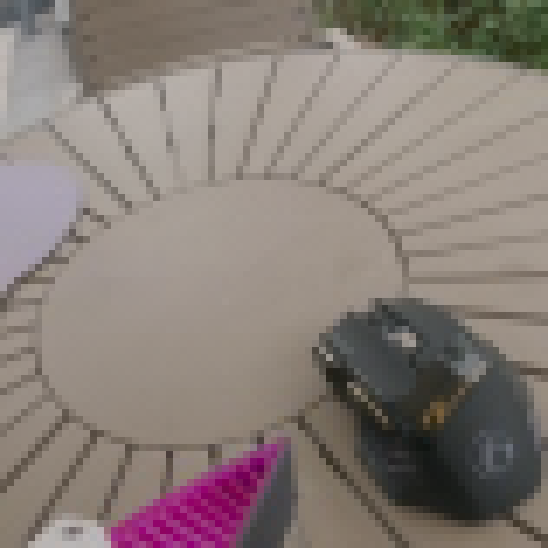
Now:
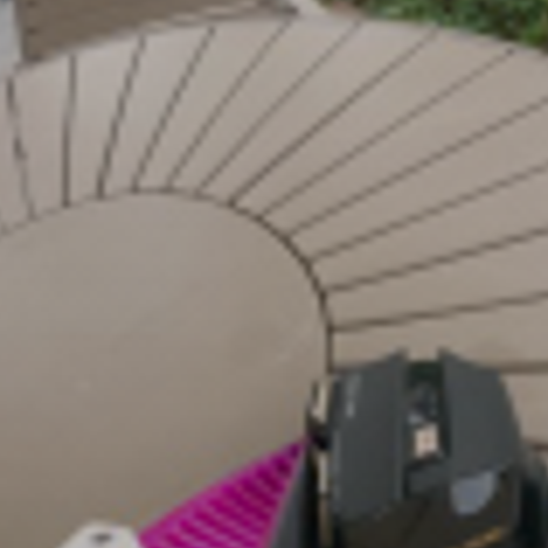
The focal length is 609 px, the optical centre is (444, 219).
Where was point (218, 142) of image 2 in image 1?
[303, 142]
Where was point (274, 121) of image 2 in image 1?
[344, 127]
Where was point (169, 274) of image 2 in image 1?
[282, 228]
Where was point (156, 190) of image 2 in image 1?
[258, 176]
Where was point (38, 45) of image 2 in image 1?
[99, 74]
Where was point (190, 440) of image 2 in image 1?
[313, 326]
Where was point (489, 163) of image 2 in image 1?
[510, 153]
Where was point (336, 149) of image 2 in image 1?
[396, 145]
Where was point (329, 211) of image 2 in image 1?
[396, 186]
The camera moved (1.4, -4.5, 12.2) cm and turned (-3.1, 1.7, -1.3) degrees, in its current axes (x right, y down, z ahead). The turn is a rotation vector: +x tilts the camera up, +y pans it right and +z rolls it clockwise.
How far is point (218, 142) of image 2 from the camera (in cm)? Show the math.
In image 1: (303, 142)
Lens distortion: too large to triangulate
Estimated depth ≈ 37.1 cm
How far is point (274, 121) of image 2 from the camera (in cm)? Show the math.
In image 1: (344, 127)
Lens distortion: too large to triangulate
Estimated depth ≈ 39.2 cm
